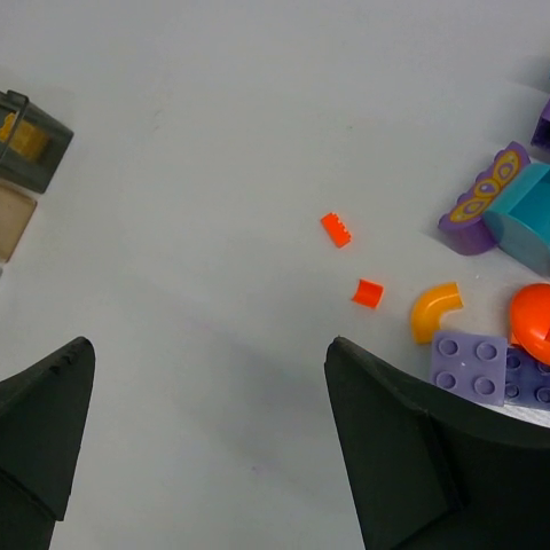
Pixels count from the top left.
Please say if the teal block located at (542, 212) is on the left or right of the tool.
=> right
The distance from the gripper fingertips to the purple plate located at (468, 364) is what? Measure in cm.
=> 13.6cm
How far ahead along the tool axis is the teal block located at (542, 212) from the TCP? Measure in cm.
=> 8.7cm
